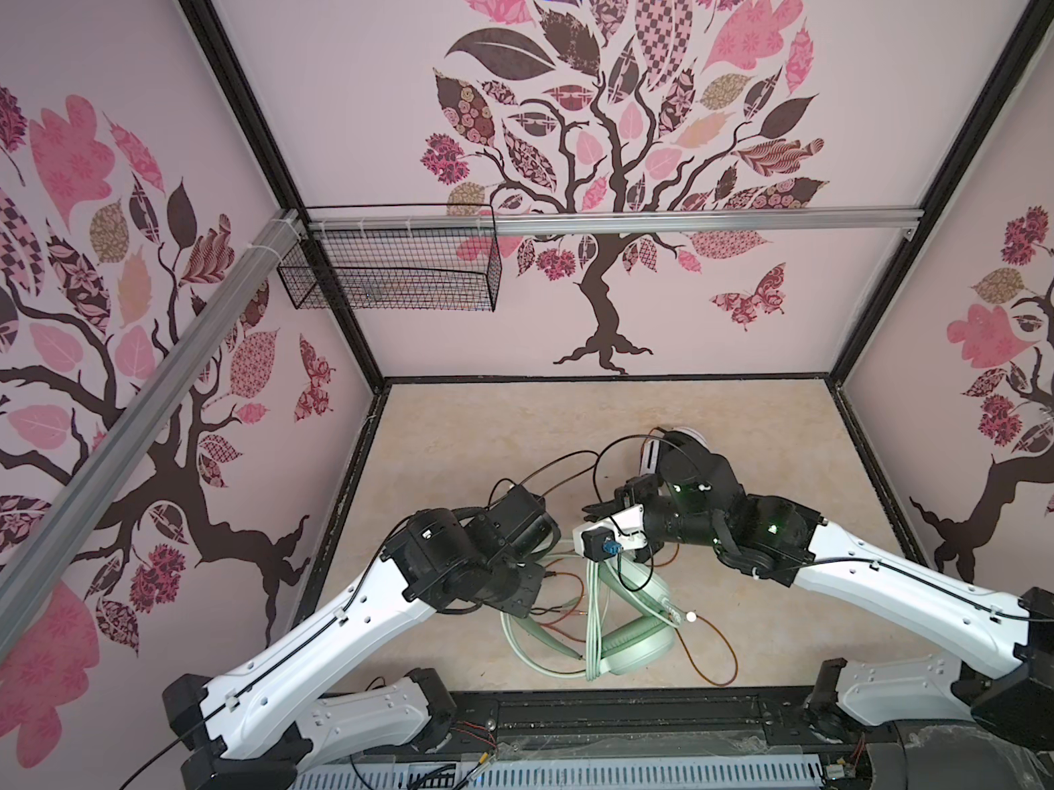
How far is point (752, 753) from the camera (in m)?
0.733
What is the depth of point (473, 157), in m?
0.858
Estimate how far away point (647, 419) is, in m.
1.159
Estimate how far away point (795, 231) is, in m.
0.989
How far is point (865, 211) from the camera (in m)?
0.938
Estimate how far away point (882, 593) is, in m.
0.451
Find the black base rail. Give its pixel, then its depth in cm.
(731, 720), 77.4 cm
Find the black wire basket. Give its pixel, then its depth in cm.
(380, 248), 94.5 cm
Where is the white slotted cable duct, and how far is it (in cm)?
(396, 779), 71.5 cm
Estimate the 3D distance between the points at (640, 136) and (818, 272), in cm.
50.6
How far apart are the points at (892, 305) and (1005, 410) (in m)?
0.372
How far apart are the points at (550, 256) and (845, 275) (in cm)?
65.4
